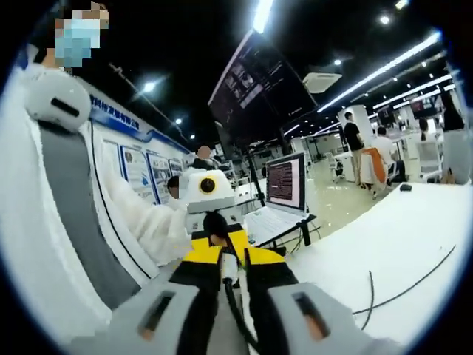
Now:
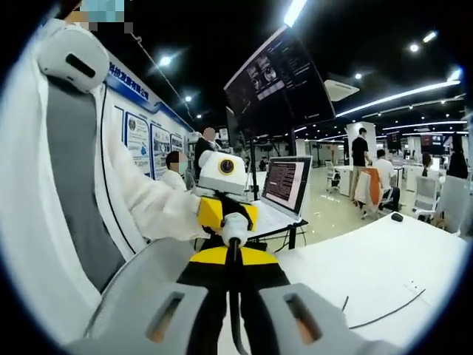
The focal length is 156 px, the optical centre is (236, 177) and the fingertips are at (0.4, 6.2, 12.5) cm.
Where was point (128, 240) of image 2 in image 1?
[142, 268]
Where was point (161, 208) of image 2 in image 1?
[166, 231]
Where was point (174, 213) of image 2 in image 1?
[178, 232]
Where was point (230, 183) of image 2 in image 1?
[219, 199]
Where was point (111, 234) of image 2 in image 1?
[122, 263]
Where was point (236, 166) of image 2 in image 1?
[218, 182]
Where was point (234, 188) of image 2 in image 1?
[225, 203]
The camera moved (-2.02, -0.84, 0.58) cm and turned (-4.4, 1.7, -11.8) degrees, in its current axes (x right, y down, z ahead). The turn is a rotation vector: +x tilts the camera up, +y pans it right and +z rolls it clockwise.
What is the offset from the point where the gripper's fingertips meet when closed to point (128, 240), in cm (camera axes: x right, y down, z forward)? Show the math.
Match in image 1: (142, 268)
Lens distortion: too large to triangulate
Estimated depth ~ 23.9 cm
Right of the camera ~ -21.9 cm
Down from the camera ~ 12.7 cm
Offset = (right, down, depth) - fingertips = (-21.9, 12.7, 23.9) - (0.4, 6.2, 12.5) = (-22.3, 6.5, 11.4) cm
Between the fingers? no
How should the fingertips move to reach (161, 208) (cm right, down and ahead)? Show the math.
Match in image 1: (166, 231)
Lens distortion: too large to triangulate
Estimated depth ~ 31.5 cm
Right of the camera ~ -16.8 cm
Down from the camera ~ 6.8 cm
Offset = (right, down, depth) - fingertips = (-16.8, 6.8, 31.5) - (0.4, 6.2, 12.5) = (-17.2, 0.6, 19.0) cm
Between the fingers? no
